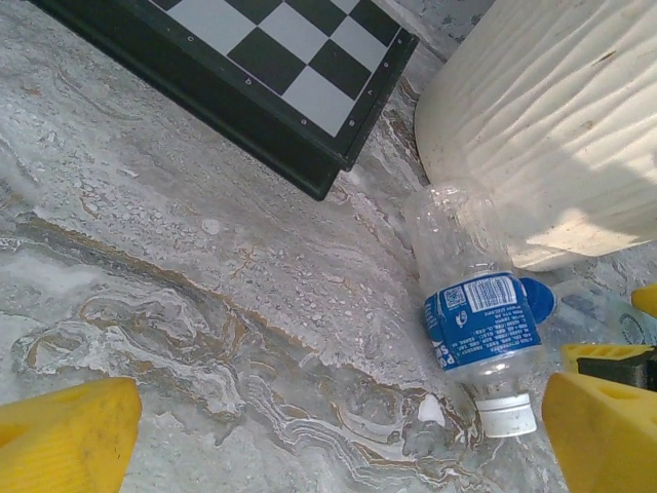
Operator: Reply with right or left: which side of the checkerboard at <315, 51> is the bottle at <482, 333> on in the image?
Robot: right
Operator: Which way, up or down in the image, would the bottle have to slide to end up at the checkerboard at <315, 51>?
Robot: up
Operator: Does the bottle have a width smaller than 3 centimeters? Answer yes or no.
Robot: no
